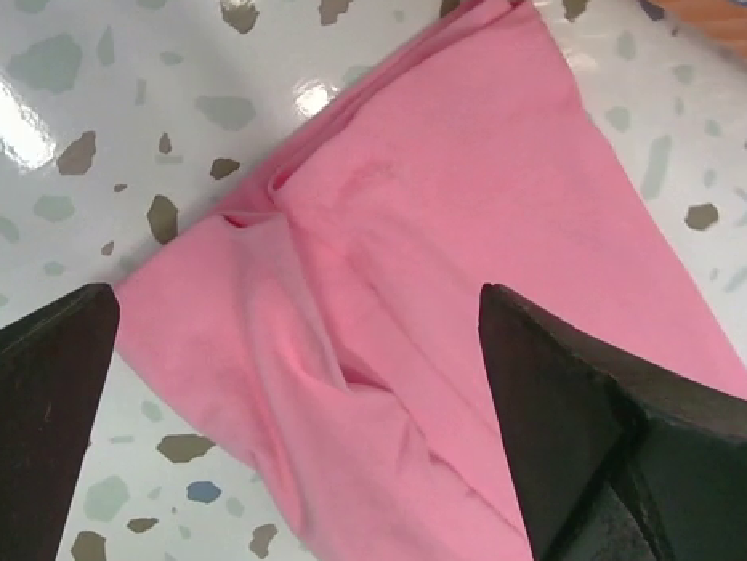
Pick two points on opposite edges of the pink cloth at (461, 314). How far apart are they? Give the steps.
Real size ≈ 22.0 cm
Opposite edges: (258, 470), (629, 186)
Size in the image = √((629 - 258)² + (470 - 186)²) = 467 px
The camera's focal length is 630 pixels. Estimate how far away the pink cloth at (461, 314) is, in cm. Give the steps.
Depth = focal length · real size / size in the image = 630 · 22.0 / 467 = 29.7 cm
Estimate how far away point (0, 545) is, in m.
0.10
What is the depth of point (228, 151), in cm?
26.1
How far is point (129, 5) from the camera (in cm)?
24.2
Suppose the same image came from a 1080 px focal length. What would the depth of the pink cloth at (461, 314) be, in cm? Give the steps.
Depth = focal length · real size / size in the image = 1080 · 22.0 / 467 = 50.9 cm
